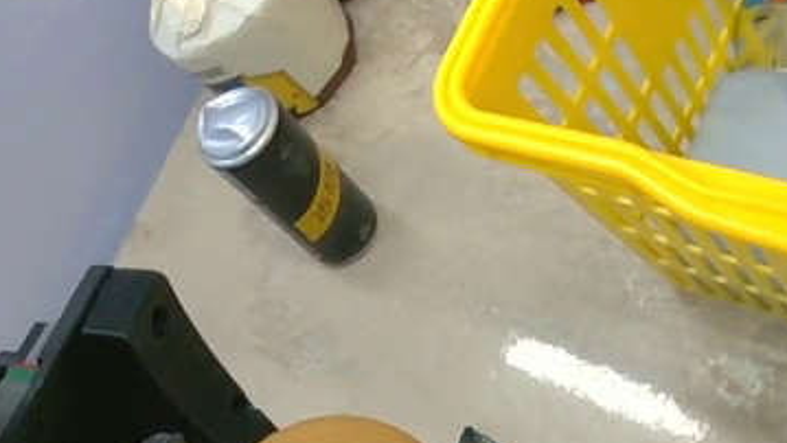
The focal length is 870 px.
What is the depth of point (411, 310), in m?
0.579
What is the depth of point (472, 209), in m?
0.577
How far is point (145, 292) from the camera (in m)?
0.187
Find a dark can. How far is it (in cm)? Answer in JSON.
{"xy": [290, 176], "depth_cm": 52.1}
